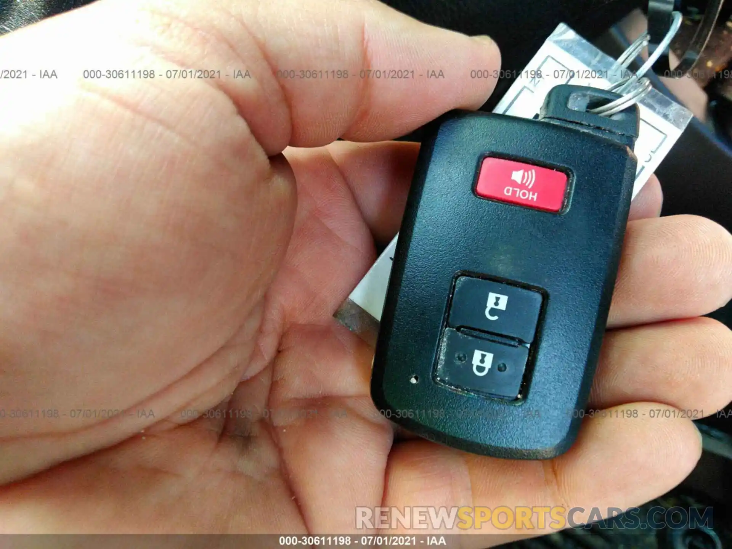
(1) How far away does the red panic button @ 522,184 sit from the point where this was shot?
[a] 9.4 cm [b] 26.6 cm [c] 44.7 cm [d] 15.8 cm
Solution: [d]
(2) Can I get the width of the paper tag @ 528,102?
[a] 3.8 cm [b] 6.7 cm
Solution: [a]
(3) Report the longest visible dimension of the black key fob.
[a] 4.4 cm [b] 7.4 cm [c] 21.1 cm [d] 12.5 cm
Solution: [b]
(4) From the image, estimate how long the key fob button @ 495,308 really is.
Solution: 1.7 cm
